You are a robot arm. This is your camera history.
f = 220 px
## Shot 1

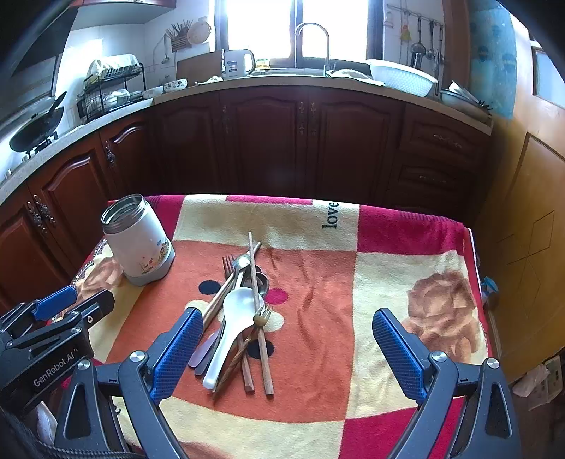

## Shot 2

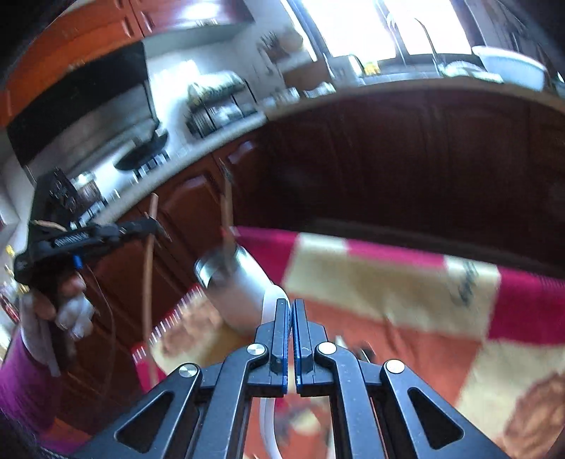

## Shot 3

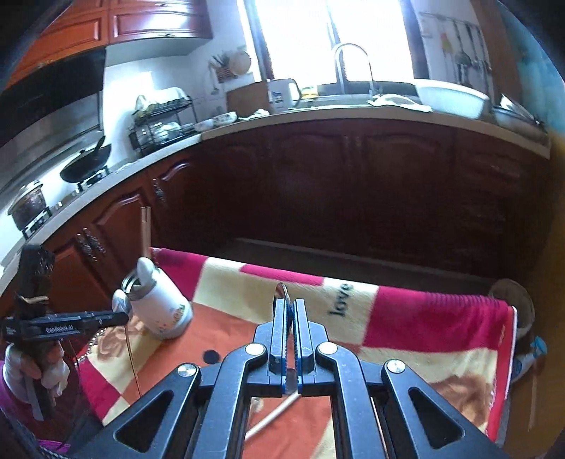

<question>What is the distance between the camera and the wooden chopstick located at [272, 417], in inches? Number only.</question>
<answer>9.1</answer>
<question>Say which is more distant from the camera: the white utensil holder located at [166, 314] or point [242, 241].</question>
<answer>point [242, 241]</answer>
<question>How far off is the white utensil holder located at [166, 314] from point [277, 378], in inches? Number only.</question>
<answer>13.8</answer>
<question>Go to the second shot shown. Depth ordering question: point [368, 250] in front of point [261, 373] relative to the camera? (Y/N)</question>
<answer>N.</answer>
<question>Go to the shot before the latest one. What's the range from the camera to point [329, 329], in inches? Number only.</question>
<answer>12.0</answer>
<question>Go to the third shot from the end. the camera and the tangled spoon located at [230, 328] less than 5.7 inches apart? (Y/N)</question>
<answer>N.</answer>
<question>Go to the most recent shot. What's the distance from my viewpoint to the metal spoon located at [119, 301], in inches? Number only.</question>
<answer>8.3</answer>
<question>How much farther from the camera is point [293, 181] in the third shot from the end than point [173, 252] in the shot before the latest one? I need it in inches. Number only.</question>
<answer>9.0</answer>
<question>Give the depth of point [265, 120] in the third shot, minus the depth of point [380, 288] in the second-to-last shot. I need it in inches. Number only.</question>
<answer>21.7</answer>
